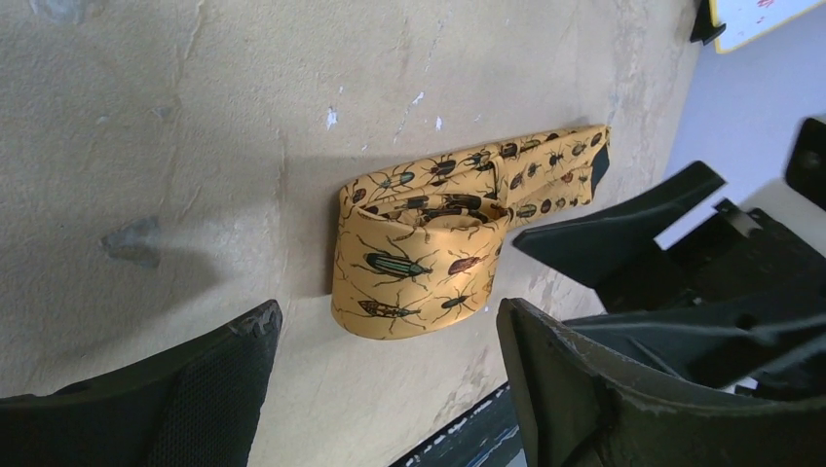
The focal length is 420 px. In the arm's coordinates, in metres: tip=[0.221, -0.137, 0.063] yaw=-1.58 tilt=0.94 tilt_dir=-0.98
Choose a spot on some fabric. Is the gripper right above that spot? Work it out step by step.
Fabric: pixel (431, 209)
Where the gripper would land: (304, 264)
Error right in the image: about 0.065 m
Error up in the image: about 0.014 m
Image right, in the arm's axes = (cos(yaw), sin(yaw)) = (cos(-1.58), sin(-1.58)) = (-0.009, -1.000)
Image up, in the arm's axes = (-sin(yaw), cos(yaw)) = (1.000, -0.009)
Move = error right * image right + error up * image up = 0.065 * (-0.009, -1.000) + 0.014 * (1.000, -0.009) = (0.013, -0.065) m
New position = tip + move = (0.221, -0.137) + (0.013, -0.065) = (0.234, -0.202) m
Length of the move = sqrt(0.013^2 + (-0.065)^2) = 0.066 m
Lined up (within 0.02 m)? 0.066 >= 0.02, so no
